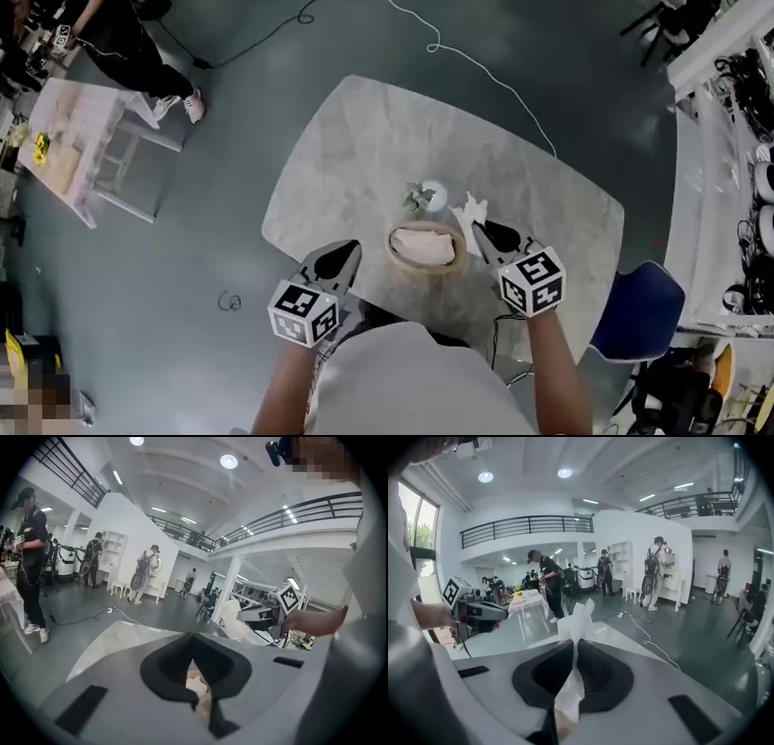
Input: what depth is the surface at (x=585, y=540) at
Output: Maybe 4.16 m.
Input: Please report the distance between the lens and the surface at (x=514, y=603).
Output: 1.39 m, roughly.
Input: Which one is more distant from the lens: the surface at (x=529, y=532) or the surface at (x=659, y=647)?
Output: The surface at (x=529, y=532) is further.
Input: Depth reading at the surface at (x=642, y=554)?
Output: Maybe 2.72 m.
